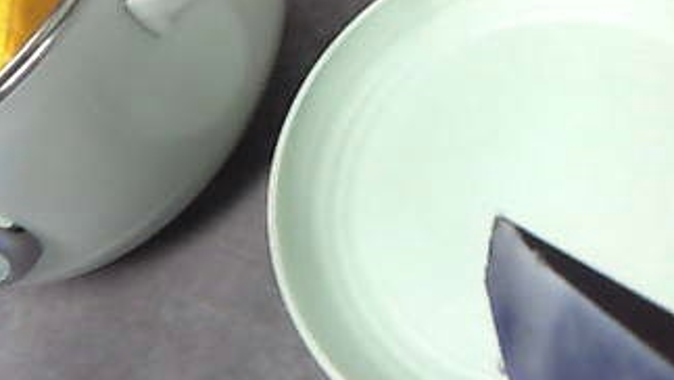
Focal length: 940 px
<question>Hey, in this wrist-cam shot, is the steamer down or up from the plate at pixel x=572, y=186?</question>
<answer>up</answer>
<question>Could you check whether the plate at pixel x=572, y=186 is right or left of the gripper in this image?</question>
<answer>right</answer>
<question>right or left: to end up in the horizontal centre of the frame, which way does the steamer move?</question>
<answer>right</answer>
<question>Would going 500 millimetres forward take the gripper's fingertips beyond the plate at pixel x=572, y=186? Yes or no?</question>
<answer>yes</answer>
